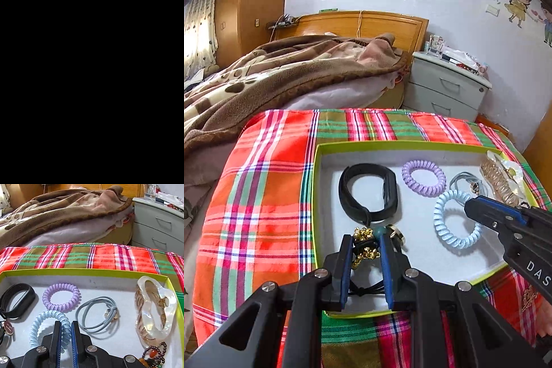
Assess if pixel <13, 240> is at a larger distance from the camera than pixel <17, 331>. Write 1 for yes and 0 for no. 1
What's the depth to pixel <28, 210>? 0.797 metres.
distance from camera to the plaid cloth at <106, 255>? 0.247 metres.
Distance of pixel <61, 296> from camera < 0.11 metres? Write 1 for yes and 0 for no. 0
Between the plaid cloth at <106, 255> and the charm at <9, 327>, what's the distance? 0.212 metres.
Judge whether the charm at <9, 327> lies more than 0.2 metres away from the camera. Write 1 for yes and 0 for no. 0
